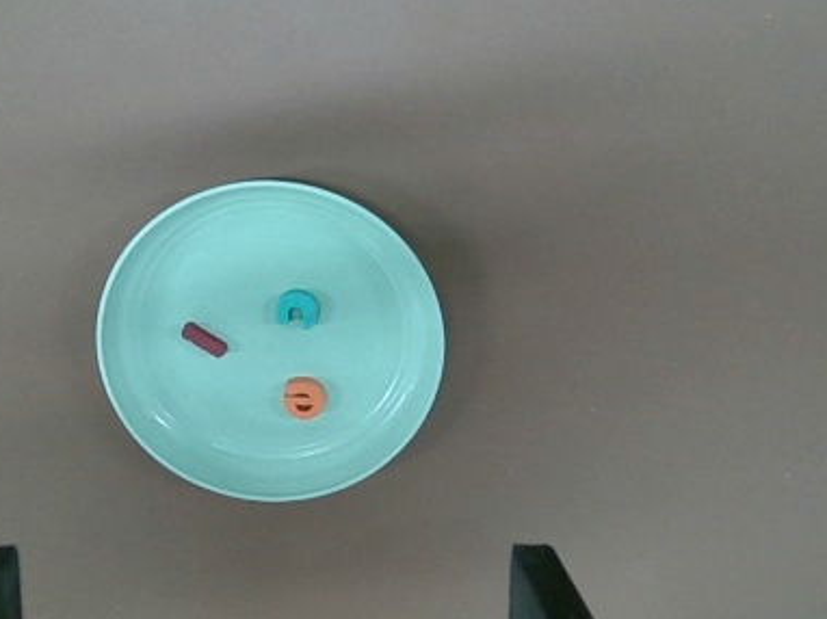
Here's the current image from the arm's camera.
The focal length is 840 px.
**Question:** Tell me how far the end effector's fingertips are from the blue plate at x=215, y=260. (in cm) A rough figure will do. Tell me briefly.
**Answer:** approx 33 cm

